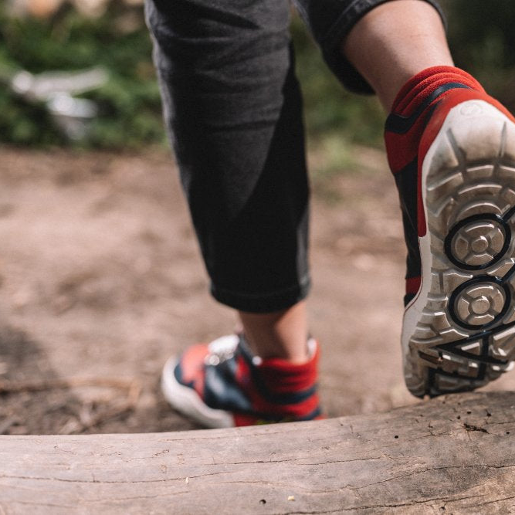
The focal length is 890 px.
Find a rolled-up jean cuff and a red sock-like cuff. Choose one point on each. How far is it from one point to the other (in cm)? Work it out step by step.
Rolled-up jean cuff: at (262, 299), depth ≈ 100.5 cm
Red sock-like cuff: at (429, 86), depth ≈ 84.9 cm
Difference in the image plane ≈ 27.7 cm
Depth difference = 100.5 − 84.9 = 15.6 cm
Total distance = √(difference in the image plane² + depth difference²) = √(27.7² + 15.6²) = 31.8 cm
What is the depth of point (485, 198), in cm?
82.9
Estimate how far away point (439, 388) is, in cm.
95.2
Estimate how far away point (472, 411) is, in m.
0.910
